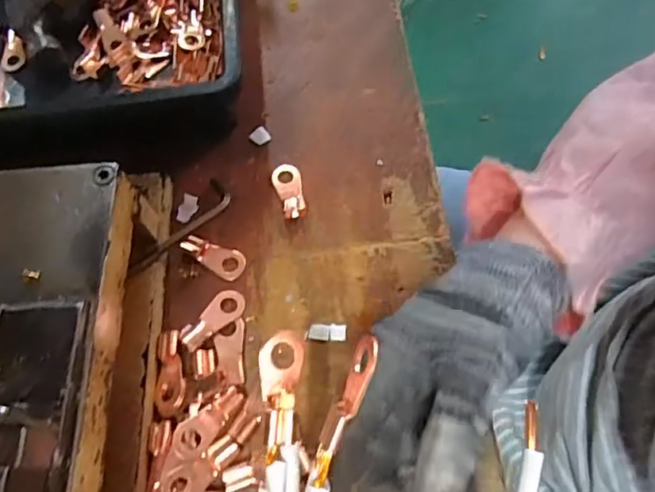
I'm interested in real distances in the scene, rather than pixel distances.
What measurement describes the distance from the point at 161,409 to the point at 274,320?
7.8 centimetres

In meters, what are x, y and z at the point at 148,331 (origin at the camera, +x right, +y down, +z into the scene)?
(-0.102, 0.047, 0.327)

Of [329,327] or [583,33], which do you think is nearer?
[329,327]

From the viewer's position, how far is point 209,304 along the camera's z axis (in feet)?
1.111

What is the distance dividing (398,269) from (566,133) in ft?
0.400

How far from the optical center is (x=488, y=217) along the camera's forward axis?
33.2 cm

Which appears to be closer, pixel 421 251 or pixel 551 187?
pixel 551 187

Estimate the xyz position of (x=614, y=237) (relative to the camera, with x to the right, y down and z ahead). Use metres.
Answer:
(0.142, -0.005, 0.282)

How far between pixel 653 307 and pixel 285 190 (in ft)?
0.831

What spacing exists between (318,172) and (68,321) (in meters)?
0.187

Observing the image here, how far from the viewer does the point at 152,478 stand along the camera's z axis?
0.310 metres

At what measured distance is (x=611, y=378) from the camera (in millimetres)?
372

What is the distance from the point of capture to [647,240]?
294 mm

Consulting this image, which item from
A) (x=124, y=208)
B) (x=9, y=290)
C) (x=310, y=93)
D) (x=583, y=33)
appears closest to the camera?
(x=9, y=290)

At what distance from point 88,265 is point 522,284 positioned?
0.648 feet

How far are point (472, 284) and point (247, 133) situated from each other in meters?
0.207

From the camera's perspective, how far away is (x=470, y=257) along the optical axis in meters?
0.260

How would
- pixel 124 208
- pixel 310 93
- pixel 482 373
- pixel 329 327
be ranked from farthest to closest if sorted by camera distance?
pixel 310 93, pixel 329 327, pixel 124 208, pixel 482 373

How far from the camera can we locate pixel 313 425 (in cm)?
31.4

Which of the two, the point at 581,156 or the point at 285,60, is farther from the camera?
the point at 285,60

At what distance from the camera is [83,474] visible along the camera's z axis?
24.2 centimetres

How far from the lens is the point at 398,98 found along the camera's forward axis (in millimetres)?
388

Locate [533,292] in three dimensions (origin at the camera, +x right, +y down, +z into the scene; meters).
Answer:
(0.088, 0.019, 0.245)
